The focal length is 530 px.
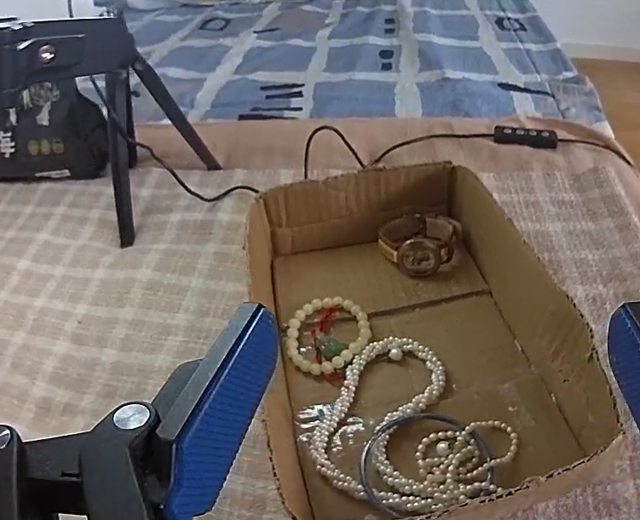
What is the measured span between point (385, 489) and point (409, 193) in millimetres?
231

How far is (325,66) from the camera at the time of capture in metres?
0.759

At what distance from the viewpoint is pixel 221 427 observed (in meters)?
0.095

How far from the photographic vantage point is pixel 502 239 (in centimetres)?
34.2

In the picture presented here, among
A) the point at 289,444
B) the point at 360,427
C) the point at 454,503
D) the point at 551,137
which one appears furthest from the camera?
the point at 551,137

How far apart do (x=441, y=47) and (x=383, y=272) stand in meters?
0.537

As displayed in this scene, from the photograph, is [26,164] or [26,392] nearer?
[26,392]

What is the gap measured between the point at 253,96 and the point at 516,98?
14.07 inches

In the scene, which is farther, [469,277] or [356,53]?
[356,53]

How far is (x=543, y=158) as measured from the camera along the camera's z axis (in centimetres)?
49.1

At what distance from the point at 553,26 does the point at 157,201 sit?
144.3cm

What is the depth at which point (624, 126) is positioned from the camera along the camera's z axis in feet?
3.726

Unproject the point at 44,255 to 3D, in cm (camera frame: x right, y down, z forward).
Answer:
(-26.5, 0.6, 45.3)

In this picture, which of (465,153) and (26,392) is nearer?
(26,392)

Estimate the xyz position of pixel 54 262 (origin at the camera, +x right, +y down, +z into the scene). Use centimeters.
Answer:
(-24.8, 1.2, 44.6)

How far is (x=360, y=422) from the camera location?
0.989 feet

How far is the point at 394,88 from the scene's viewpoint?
670 millimetres

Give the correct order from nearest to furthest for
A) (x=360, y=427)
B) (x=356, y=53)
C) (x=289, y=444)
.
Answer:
1. (x=289, y=444)
2. (x=360, y=427)
3. (x=356, y=53)

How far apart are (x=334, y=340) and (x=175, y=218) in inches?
8.32

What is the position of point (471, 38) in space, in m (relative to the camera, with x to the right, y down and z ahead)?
(0.253, -0.379, 0.817)

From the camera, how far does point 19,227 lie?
0.487 metres

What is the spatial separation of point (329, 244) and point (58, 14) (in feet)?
3.051

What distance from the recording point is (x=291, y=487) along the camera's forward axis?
245 mm
